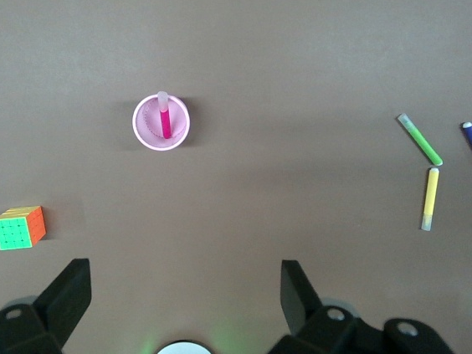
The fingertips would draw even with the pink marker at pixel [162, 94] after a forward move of 13.3 in.
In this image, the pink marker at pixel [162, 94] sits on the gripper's left.
